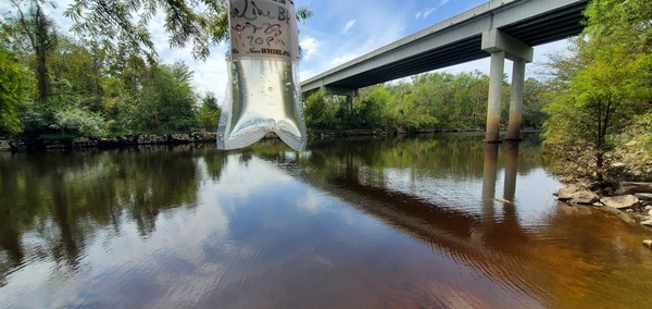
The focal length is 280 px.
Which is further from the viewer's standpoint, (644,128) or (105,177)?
(105,177)

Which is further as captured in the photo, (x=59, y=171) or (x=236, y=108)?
(x=59, y=171)

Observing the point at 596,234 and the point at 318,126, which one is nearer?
the point at 596,234

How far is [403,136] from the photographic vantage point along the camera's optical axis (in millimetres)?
34438

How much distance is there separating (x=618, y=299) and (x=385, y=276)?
239 cm

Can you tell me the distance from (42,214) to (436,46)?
2202cm

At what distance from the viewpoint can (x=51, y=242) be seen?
15.0ft

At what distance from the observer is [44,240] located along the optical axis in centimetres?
460

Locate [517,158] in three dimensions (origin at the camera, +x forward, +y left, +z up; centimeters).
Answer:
(1331, -916, -18)

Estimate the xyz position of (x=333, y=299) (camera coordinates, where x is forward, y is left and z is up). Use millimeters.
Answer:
(3020, -77, -1572)

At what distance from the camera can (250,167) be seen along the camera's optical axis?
38.5ft

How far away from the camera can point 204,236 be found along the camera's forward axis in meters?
4.72

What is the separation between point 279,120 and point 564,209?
22.7ft

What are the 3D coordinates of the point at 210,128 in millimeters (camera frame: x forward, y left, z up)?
(28547, 11856, 2616)

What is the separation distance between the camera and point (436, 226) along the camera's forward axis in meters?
5.07

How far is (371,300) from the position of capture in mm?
2990

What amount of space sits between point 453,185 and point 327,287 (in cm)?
622

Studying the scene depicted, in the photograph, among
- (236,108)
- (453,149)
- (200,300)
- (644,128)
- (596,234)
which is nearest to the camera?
(236,108)

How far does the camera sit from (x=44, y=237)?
4.73 metres

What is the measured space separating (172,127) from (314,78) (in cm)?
1860

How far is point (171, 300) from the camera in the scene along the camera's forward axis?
3.06m

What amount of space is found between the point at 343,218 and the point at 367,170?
5.63m

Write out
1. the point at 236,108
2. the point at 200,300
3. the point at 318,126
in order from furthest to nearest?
1. the point at 318,126
2. the point at 200,300
3. the point at 236,108
